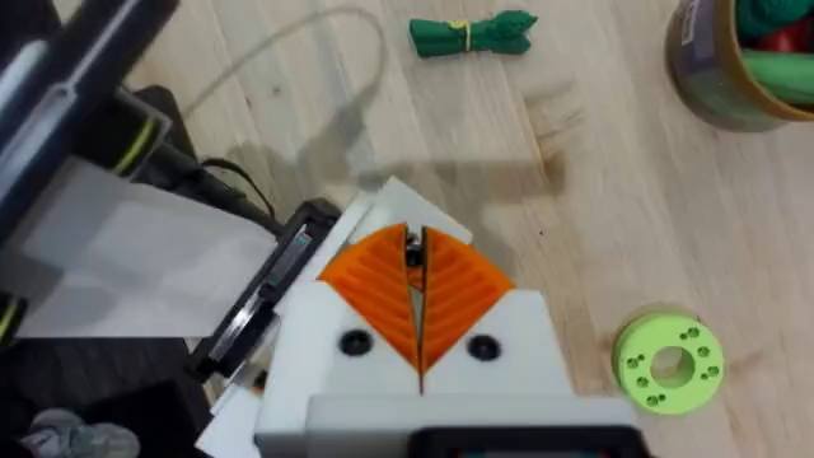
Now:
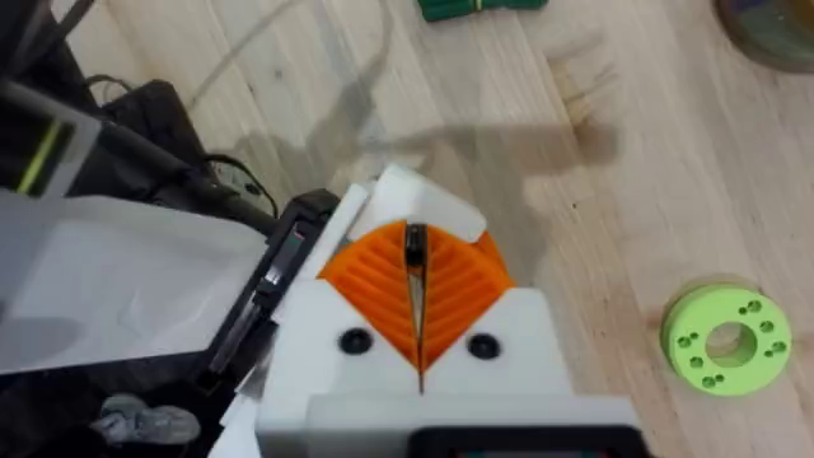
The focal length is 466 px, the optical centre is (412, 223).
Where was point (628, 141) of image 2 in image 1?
[591, 179]
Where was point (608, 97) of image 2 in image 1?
[575, 138]
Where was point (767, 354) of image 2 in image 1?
[703, 377]
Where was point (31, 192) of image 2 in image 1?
[123, 172]
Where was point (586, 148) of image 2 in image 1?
[555, 181]
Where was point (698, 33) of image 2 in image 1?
[654, 90]
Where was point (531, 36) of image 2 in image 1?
[511, 78]
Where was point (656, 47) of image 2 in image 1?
[619, 98]
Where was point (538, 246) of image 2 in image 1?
[507, 268]
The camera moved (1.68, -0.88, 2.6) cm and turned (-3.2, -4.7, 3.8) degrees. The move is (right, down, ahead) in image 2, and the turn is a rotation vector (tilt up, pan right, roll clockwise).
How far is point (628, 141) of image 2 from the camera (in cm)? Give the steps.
In image 1: (591, 179)
Lens distortion: small
Corrected for the turn = (591, 179) rotated by (3.2, 4.7, -3.8) degrees = (634, 137)
Shift in x = 634 - 628 = 6 px, too small to triangulate
Depth ≈ 36.3 cm
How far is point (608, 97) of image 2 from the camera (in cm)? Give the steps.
In image 1: (575, 138)
Lens distortion: small
Corrected for the turn = (575, 138) rotated by (3.2, 4.7, -3.8) degrees = (614, 95)
Shift in x = 614 - 608 = 6 px, too small to triangulate
Depth ≈ 36.0 cm
